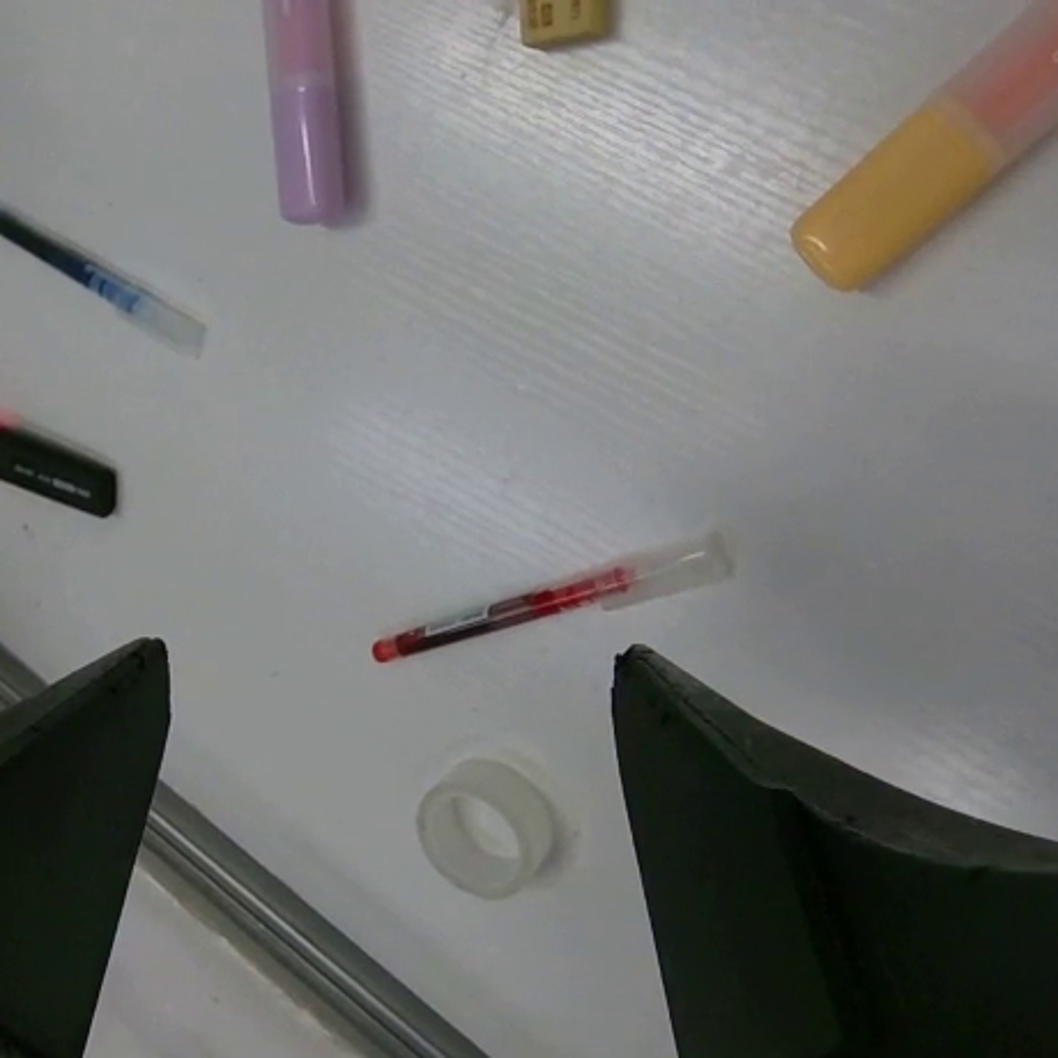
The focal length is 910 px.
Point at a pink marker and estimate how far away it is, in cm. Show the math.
Location: (302, 44)
Opposite edges: (271, 114), (340, 108)
Apparent size = √((340 − 271)² + (114 − 108)²) = 69 px
Physical size ≈ 2.3 cm
Distance = focal length × physical size ÷ apparent size = 910 × 2.3 ÷ 69 = 30.3 cm
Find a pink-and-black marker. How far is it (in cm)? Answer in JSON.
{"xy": [1, 449], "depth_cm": 43.1}
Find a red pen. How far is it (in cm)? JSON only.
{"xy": [661, 573], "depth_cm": 29.3}
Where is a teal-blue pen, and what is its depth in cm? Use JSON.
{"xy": [164, 320], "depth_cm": 37.2}
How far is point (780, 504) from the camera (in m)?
0.268
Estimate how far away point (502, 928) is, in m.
0.376
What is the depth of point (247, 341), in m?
0.353
